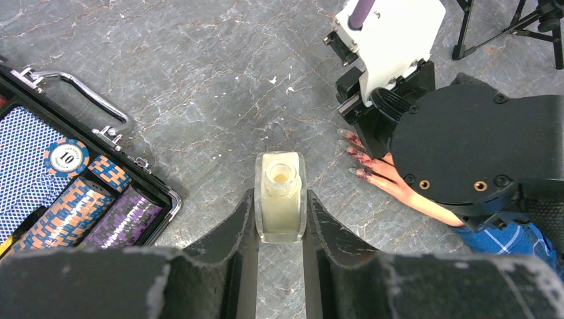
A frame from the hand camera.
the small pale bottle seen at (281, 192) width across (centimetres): 2.2
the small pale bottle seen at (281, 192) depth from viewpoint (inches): 4.7
